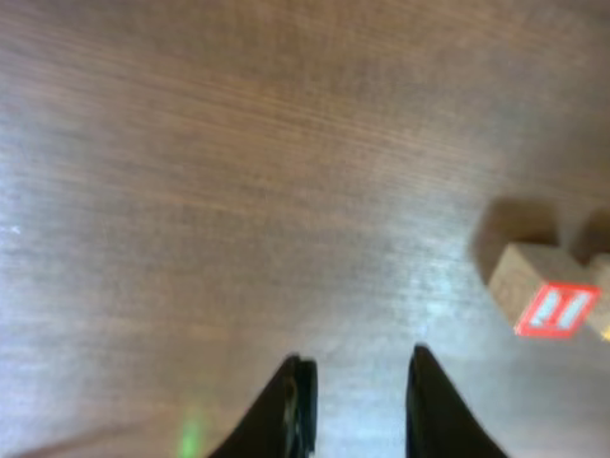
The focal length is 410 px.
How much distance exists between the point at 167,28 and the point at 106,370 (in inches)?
6.25

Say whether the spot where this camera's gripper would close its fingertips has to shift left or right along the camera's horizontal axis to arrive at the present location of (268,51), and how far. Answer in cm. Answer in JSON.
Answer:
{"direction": "left", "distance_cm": 2.0}

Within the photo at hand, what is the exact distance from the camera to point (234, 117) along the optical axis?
0.486 ft

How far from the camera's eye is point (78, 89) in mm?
141

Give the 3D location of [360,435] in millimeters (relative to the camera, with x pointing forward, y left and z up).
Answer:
(253, -35, -128)

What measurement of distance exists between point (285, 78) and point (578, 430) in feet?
1.023

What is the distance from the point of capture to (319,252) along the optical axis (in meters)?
0.180

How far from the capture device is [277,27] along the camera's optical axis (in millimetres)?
134

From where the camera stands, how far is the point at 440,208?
17.2 cm

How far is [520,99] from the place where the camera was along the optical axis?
0.150m

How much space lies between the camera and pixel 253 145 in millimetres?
154

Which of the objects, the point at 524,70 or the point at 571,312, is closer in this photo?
the point at 524,70

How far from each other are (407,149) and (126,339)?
5.96 inches

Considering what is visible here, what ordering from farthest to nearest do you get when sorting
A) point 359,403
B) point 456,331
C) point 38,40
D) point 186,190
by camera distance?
point 359,403 > point 456,331 > point 186,190 > point 38,40

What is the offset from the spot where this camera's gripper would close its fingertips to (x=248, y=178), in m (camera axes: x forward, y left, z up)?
(0.066, 0.030, 0.053)

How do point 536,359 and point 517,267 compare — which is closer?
point 517,267

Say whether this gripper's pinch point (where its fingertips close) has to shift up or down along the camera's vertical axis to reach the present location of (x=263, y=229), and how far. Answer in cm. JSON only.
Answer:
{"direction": "up", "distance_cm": 3.4}

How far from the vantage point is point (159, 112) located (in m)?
0.146

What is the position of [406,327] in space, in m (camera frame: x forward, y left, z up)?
(0.207, -0.052, -0.051)

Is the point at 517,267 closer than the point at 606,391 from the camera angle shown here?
Yes

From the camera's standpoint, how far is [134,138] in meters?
0.150

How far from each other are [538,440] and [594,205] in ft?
0.635

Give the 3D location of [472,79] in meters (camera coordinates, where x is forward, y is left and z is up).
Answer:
(0.145, -0.061, 0.055)

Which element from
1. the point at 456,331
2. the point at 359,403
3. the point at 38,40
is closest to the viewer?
the point at 38,40

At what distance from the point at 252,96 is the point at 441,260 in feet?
0.359

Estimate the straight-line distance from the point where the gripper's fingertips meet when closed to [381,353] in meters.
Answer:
0.129

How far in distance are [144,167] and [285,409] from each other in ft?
0.375
